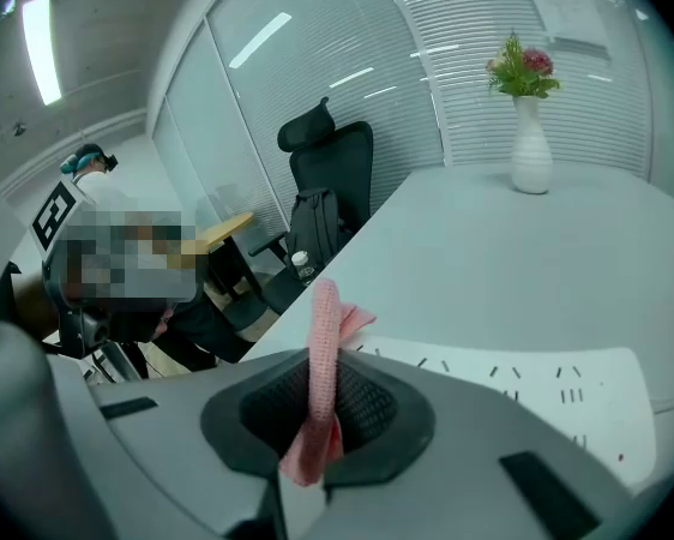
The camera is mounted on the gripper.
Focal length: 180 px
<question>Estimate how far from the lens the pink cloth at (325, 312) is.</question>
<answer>9.8 centimeters</answer>
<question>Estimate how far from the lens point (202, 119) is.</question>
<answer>116.0 centimeters</answer>
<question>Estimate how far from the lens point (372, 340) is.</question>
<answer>13.3 centimeters</answer>
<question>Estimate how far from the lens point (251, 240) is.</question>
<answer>190.9 centimeters</answer>
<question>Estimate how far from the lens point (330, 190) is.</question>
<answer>77.1 centimeters</answer>
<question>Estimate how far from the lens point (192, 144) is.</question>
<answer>144.4 centimeters</answer>
